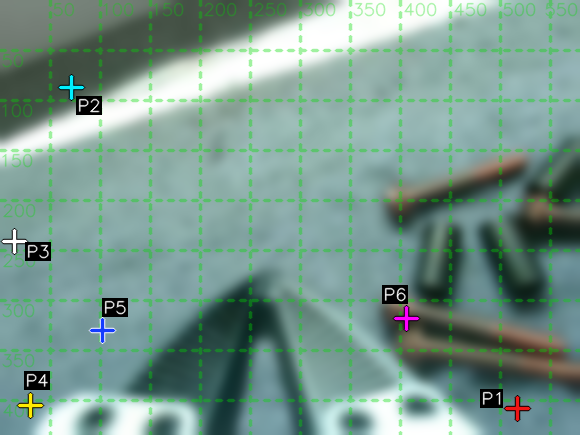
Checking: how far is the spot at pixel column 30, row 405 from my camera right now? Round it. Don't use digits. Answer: nine inches
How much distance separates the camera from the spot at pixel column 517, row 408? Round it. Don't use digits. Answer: seven inches
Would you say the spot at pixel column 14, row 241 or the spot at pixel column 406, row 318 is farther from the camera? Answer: the spot at pixel column 14, row 241
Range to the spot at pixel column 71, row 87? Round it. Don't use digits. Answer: sixteen inches
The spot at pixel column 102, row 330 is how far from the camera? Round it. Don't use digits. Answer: ten inches
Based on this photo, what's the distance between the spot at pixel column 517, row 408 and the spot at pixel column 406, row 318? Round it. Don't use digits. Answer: two inches
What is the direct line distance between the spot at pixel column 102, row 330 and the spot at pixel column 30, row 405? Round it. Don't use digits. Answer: two inches
